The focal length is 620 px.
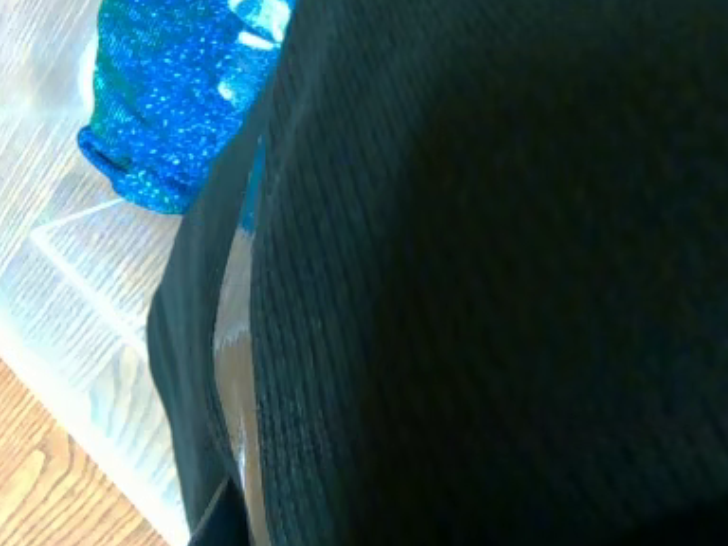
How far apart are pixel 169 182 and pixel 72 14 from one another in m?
0.131

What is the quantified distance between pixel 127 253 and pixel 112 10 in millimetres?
95

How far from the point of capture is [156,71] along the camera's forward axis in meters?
0.231

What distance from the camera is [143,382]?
0.209 m

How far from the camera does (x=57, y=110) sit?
32.4 cm

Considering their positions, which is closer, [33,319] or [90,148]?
[33,319]

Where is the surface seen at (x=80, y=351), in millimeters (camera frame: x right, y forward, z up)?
(-95, 201, -26)

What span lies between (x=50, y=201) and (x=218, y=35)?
185 millimetres

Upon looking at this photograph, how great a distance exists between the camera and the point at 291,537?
0.062 meters

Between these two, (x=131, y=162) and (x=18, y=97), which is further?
(x=18, y=97)

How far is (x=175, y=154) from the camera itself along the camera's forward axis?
24.5cm

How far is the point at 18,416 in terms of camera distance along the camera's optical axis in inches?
15.36

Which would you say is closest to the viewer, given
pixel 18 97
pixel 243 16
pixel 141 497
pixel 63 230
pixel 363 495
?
pixel 363 495

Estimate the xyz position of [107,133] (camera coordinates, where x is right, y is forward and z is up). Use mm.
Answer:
(-109, 254, 59)

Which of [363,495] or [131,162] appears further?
[131,162]

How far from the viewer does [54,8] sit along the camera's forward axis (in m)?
0.311

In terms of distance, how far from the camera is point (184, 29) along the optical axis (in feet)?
0.715

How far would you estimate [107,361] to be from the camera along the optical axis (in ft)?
0.674

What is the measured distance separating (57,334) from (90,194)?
0.153 m

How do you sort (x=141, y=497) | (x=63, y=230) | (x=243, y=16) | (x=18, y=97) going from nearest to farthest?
(x=141, y=497) < (x=243, y=16) < (x=63, y=230) < (x=18, y=97)

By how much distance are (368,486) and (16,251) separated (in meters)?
0.204

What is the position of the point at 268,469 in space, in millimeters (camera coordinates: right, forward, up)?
(-10, 66, -21)
